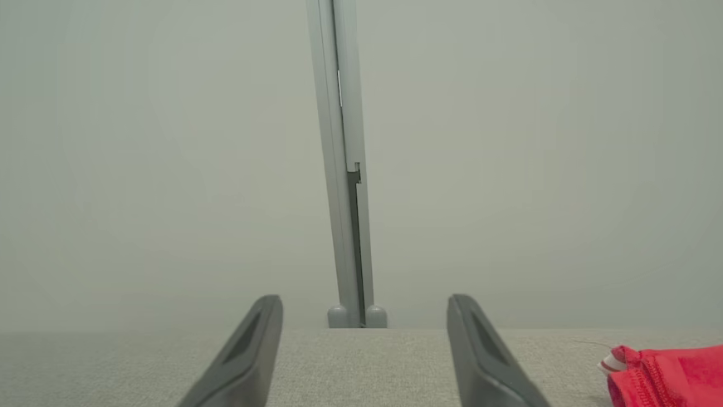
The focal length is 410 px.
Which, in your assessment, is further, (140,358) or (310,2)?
(310,2)

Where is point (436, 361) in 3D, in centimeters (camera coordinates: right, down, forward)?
(6.6, 14.0, 35.0)

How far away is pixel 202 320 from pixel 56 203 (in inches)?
13.72

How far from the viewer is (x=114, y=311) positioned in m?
0.807

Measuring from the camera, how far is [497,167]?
663 millimetres

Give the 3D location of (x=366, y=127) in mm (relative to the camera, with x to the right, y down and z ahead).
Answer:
(7, -119, 680)

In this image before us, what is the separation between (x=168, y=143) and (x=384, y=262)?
16.75 inches

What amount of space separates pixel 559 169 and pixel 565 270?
0.169 meters

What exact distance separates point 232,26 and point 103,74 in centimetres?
24.0

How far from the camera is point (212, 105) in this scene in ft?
2.300

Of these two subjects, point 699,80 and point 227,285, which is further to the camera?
point 227,285

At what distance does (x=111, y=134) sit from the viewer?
28.77 inches

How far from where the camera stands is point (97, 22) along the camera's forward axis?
2.284 feet

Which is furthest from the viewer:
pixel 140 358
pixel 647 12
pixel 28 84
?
pixel 28 84

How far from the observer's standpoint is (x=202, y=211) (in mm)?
739

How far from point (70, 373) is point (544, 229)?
661 millimetres

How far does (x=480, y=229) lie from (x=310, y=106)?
340mm

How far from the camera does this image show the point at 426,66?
65.2 cm

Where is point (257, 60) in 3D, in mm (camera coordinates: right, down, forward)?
(-164, -222, 680)

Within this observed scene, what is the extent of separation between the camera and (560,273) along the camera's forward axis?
679mm

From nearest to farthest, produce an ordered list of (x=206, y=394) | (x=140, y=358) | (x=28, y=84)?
(x=206, y=394) → (x=140, y=358) → (x=28, y=84)

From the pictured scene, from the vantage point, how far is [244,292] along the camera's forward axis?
76.1 centimetres
